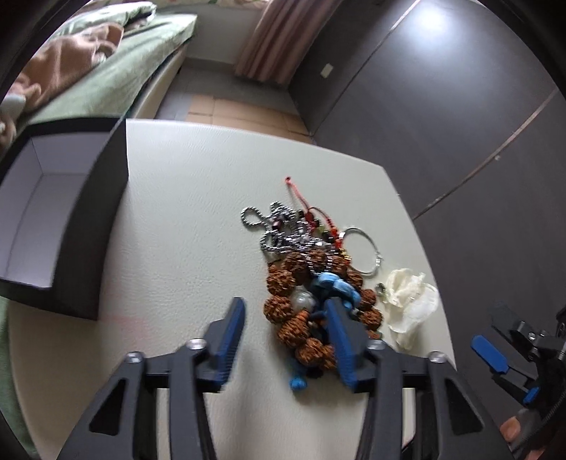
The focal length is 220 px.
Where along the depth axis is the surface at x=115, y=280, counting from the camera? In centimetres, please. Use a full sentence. Along the camera's viewing axis, the surface at x=115, y=280 is 11 centimeters out.
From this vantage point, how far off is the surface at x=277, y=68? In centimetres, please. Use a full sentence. Looking through the camera, the surface at x=277, y=68 is about 127 centimeters away.
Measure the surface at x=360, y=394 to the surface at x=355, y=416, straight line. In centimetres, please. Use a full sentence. The estimated distance from the surface at x=355, y=416 to the surface at x=360, y=394 is 2 centimeters.
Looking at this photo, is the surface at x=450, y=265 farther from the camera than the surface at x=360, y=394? yes
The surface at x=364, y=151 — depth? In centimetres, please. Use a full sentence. Measured from the camera, the surface at x=364, y=151 is 82 centimeters away.
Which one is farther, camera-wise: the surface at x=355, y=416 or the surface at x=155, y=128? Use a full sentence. Of the surface at x=355, y=416 and the surface at x=155, y=128, the one with the larger depth is the surface at x=155, y=128.
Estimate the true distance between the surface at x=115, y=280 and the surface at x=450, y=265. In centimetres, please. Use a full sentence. The segment joining the surface at x=115, y=280 and the surface at x=450, y=265 has a length of 70 centimeters.
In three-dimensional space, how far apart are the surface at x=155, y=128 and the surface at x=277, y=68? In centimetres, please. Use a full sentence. A string stretched from the surface at x=155, y=128 to the surface at x=277, y=68 would measure 153 centimeters.
